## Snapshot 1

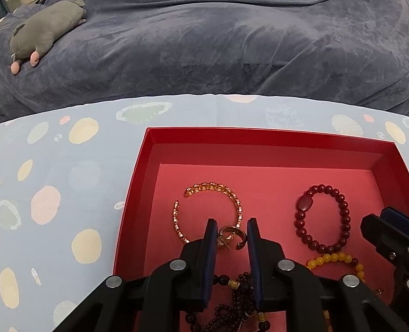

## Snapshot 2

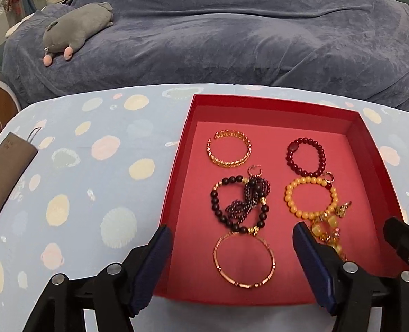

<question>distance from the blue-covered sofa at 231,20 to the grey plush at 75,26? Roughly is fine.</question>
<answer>The distance is about 0.71 meters.</answer>
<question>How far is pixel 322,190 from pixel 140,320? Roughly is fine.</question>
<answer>0.25 meters</answer>
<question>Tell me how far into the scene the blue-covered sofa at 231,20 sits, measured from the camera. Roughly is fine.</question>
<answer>0.76 meters, roughly.</answer>
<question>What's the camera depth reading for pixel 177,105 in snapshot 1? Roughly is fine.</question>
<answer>That's 0.26 meters.</answer>
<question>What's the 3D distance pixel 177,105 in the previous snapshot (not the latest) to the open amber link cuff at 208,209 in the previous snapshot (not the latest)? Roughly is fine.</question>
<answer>About 0.14 meters apart.</answer>
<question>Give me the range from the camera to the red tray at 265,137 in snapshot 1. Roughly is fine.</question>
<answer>About 0.17 meters from the camera.</answer>
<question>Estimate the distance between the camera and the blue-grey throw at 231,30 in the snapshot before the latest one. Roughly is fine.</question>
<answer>Roughly 0.56 meters.</answer>
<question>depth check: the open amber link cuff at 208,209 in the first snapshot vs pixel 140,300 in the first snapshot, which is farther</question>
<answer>Probably the open amber link cuff at 208,209 in the first snapshot.</answer>
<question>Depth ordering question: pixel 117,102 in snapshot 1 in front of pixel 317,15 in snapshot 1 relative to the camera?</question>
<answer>yep</answer>
